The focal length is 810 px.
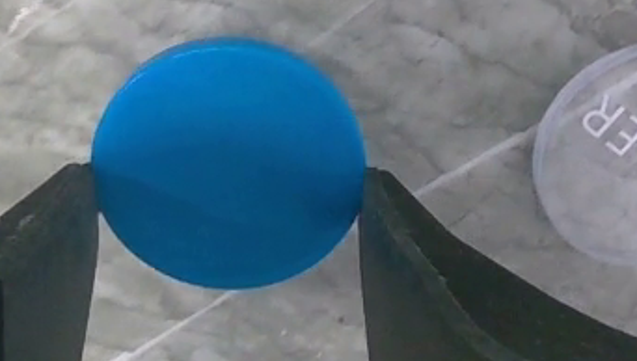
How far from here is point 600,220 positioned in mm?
183

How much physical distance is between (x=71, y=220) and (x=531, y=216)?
10.6 centimetres

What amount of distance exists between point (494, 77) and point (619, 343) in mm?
98

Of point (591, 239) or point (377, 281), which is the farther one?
point (591, 239)

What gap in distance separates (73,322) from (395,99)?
8.2 centimetres

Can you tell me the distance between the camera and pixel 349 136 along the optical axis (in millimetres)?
142

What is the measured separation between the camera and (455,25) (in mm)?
165

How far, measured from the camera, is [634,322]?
0.20 meters

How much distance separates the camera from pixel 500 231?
186 millimetres

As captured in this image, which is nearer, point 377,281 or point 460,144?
point 377,281

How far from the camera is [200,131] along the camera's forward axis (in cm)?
14.0

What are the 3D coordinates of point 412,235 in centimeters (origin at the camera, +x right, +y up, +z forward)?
(1.2, -0.7, 11.0)

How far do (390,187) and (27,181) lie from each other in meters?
0.08

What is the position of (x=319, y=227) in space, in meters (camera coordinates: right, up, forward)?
(0.000, -0.008, 0.150)

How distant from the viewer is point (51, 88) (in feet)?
0.54

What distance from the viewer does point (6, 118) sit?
6.60 inches

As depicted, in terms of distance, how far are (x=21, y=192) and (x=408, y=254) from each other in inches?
4.16

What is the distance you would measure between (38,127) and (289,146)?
6.2cm

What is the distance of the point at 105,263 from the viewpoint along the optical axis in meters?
0.18

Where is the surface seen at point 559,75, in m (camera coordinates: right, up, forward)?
(0.050, 0.022, 0.171)
